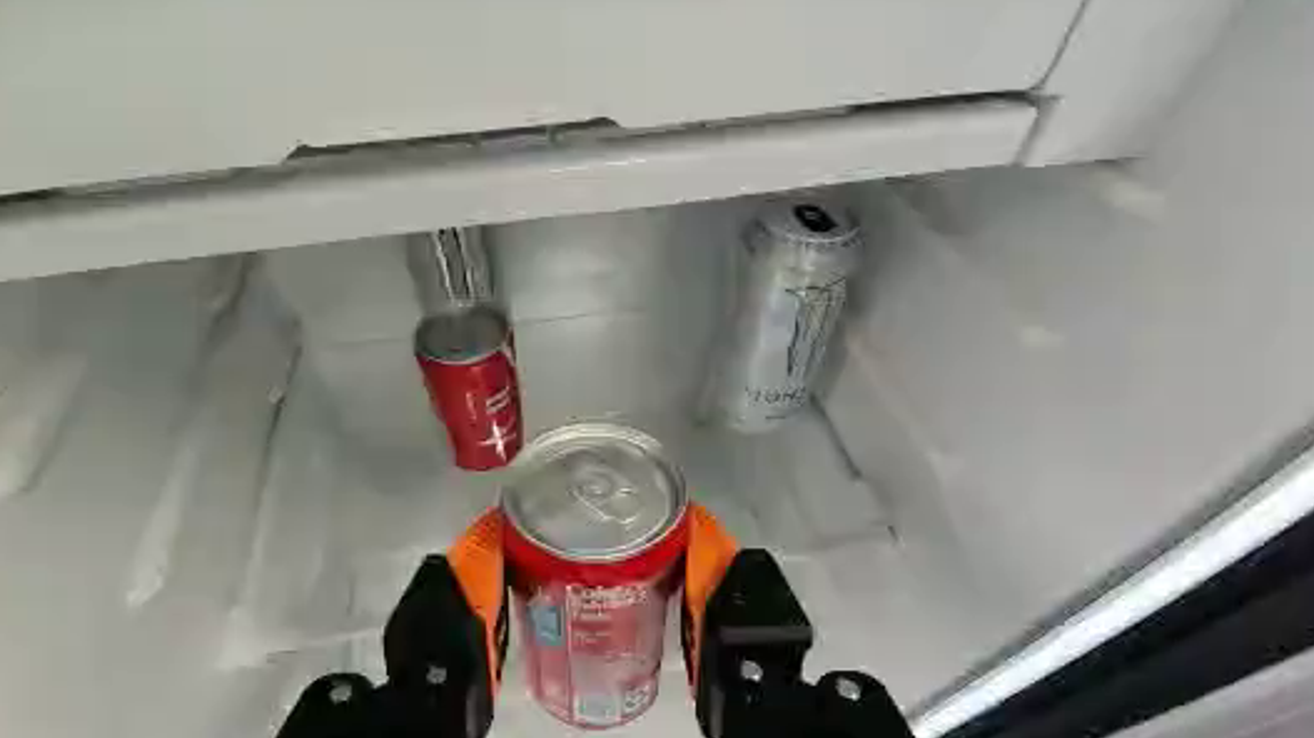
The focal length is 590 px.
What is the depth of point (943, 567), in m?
0.322
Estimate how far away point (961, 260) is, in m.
0.274
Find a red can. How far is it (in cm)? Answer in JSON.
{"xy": [594, 602], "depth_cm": 17.3}
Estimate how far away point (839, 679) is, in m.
0.126
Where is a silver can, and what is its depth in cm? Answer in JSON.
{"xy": [450, 265], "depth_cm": 37.9}
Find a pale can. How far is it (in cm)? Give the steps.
Position in the image: (786, 317)
Opposite edges: (733, 303), (837, 329)
Size in the image = √((837 − 733)² + (329 − 303)²) = 107 px
Real size ≈ 6.1 cm
Depth = focal length × real size ÷ size in the image = 590 × 6.1 ÷ 107 = 33.6 cm
